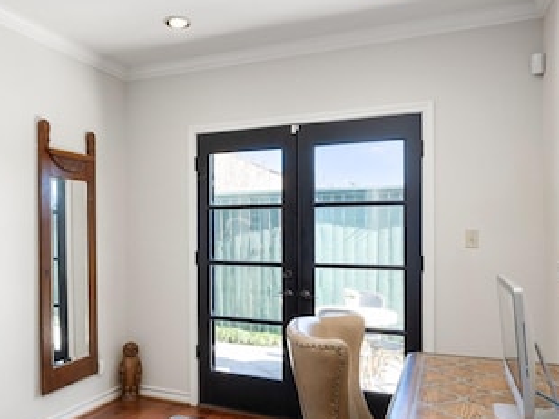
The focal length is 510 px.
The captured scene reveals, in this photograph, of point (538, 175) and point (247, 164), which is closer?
point (538, 175)

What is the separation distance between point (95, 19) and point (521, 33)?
2.52 metres

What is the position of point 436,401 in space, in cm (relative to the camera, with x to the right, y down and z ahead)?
(51, 65, 176)

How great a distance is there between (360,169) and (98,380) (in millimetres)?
2448

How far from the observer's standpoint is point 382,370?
3.41 metres

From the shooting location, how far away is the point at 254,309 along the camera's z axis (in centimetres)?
373

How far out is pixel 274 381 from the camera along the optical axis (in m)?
3.64

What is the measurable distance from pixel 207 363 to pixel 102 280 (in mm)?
1032

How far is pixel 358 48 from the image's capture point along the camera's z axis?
11.7 ft

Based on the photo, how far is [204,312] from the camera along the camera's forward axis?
151 inches

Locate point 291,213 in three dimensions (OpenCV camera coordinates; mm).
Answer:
(59, 36, 3635)

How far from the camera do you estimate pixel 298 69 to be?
145 inches

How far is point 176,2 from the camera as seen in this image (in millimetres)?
2956

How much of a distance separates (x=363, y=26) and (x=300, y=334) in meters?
2.38

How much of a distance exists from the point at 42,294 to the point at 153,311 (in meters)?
1.01

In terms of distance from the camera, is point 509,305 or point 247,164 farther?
point 247,164

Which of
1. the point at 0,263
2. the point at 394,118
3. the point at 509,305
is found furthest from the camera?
the point at 394,118

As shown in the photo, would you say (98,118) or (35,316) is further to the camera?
(98,118)

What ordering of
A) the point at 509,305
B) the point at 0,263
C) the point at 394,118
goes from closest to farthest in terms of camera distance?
the point at 509,305 < the point at 0,263 < the point at 394,118

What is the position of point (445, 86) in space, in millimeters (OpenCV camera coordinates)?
(986, -741, 3398)

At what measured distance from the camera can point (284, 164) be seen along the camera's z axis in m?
3.67

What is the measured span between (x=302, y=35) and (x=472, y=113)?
3.89ft

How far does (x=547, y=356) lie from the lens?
3024mm
